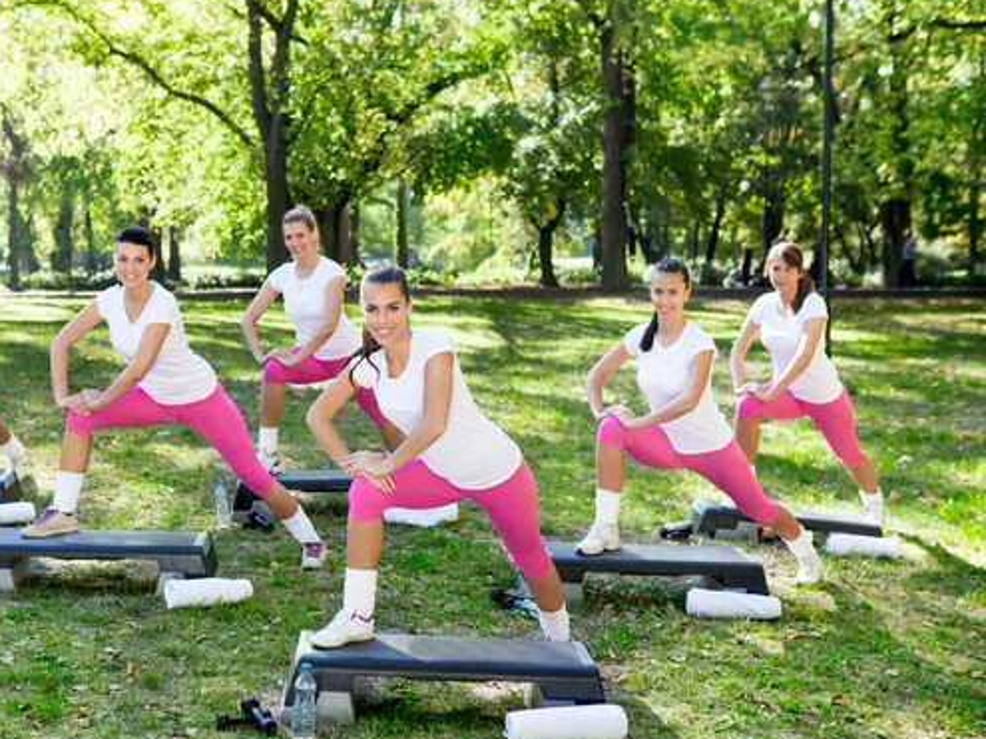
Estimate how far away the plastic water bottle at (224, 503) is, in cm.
893.8
